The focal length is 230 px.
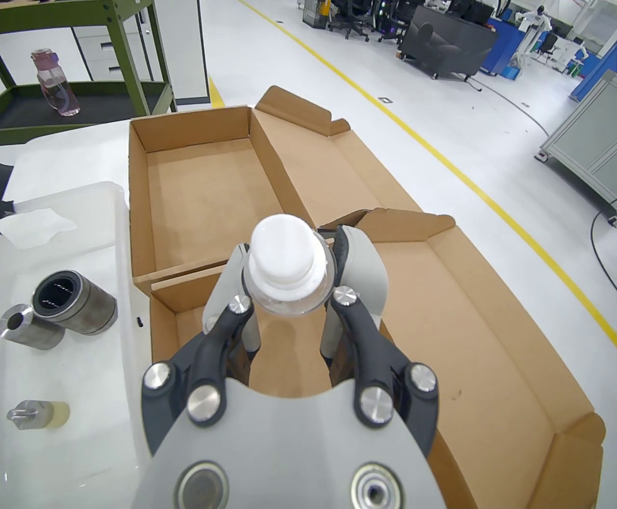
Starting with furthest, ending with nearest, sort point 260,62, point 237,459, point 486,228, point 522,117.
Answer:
point 522,117 → point 260,62 → point 486,228 → point 237,459

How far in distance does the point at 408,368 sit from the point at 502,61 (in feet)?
16.93

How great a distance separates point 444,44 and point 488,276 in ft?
11.51

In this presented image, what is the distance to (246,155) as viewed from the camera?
0.46m

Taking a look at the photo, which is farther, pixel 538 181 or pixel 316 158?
pixel 538 181

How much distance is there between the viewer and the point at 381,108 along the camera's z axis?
203.1 cm

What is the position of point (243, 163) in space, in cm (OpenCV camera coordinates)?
(-11.0, -15.8, 44.2)

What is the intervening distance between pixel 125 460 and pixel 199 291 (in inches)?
6.96

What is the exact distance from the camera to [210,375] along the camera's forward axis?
0.211 ft

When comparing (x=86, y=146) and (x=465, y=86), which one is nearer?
(x=86, y=146)

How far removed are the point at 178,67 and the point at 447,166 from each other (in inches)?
80.72

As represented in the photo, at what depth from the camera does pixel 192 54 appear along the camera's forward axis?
1526 millimetres

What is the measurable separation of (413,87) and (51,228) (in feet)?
10.56

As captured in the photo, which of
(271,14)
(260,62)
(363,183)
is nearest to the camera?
(363,183)

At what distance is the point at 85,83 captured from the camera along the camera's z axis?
83.7cm

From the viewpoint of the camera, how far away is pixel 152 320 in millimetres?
216

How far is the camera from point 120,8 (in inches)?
20.18

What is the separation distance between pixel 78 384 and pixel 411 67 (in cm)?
408.9

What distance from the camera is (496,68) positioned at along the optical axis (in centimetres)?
320.3

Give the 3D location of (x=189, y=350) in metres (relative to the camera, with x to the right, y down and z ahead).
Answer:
(-0.039, 0.036, 0.079)

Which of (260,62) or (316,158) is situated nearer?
(316,158)

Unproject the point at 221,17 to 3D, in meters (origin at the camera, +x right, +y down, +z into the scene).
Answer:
(-1.142, -3.340, 3.150)

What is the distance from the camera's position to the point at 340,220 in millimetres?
284
